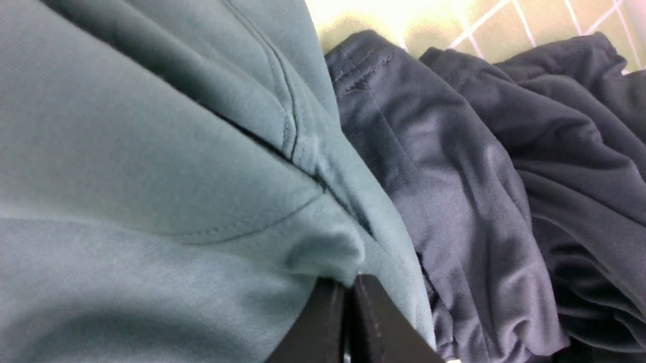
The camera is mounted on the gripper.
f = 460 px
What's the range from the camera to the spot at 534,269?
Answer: 0.182 m.
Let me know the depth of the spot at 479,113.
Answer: 0.197 m.
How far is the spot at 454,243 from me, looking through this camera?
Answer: 0.186 m.
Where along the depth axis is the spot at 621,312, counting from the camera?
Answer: 0.193 m.
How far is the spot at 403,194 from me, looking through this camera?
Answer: 0.181 m.
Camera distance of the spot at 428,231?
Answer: 0.184 m.
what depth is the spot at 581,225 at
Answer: 0.183 m.
